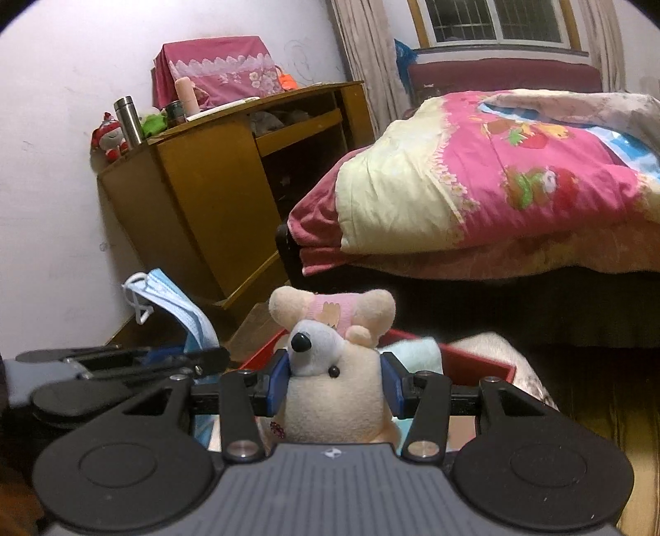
Q: what is distance of the red box near (474, 365) to the camera
A: The camera is 0.282 meters from the red box near (474, 365).
Q: In terms of distance to the camera, which is greater: the cream plush mouse near (334, 392) or the mask near (177, 305)?
A: The mask lies farther out.
Q: From the cream plush mouse near (334, 392), how far is the mask near (177, 305)?
A: About 0.143 meters apart.
Q: distance camera the surface at (383, 88)
A: It's roughly 2.176 meters from the lens.
Q: Is the surface at (297, 250) more distant from the camera than 0.88 meters? Reply YES or NO.
A: NO.
Q: Estimate the distance from the camera to the surface at (500, 49).
A: It's roughly 1.702 meters from the lens.
Q: From the camera's point of view, how much farther is the surface at (447, 311) than the surface at (337, 417)?
A: That's about 0.352 meters.
